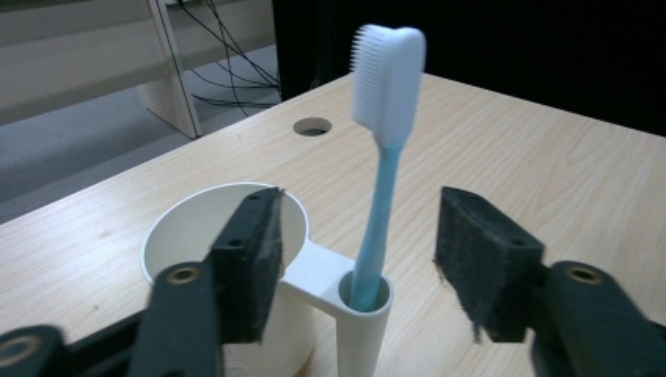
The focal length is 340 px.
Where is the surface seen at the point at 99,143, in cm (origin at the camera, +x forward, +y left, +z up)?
(164.5, 113.5, 21.9)

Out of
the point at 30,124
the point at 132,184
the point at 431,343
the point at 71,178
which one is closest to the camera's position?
the point at 431,343

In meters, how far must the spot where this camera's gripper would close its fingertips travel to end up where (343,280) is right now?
0.035

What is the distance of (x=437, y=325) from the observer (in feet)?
0.723

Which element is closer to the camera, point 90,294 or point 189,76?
point 90,294

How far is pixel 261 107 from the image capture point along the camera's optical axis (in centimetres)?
182.1

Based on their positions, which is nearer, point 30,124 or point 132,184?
point 132,184

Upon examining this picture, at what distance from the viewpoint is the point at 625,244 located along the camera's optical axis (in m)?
0.271

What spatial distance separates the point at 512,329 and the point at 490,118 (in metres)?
0.419

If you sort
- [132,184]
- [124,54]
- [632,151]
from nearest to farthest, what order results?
[132,184] → [632,151] → [124,54]

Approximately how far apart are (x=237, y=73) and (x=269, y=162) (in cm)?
187.6

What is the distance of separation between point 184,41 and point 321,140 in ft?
4.186

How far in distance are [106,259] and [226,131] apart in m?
0.211

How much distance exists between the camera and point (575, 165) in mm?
355

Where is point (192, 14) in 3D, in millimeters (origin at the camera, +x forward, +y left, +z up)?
(1362, 566, 700)

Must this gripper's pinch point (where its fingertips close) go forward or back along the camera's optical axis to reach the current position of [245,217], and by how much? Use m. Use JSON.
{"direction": "back", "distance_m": 0.028}

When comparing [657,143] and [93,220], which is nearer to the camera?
[93,220]

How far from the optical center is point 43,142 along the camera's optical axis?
5.444 feet

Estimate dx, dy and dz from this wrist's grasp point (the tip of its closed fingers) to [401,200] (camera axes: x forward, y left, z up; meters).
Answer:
(0.204, -0.054, -0.003)

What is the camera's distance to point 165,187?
33.8cm

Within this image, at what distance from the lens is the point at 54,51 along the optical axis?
3.618 ft

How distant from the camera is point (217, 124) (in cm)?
171.7

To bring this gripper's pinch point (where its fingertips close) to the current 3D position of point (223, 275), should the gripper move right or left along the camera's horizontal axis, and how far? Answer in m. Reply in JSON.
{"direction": "left", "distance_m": 0.033}

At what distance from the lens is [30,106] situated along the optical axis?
43.84 inches

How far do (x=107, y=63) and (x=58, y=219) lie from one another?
119.4 cm

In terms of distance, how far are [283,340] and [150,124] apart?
1912 mm

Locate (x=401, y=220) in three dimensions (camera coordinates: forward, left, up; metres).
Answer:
(0.297, -0.059, -0.028)
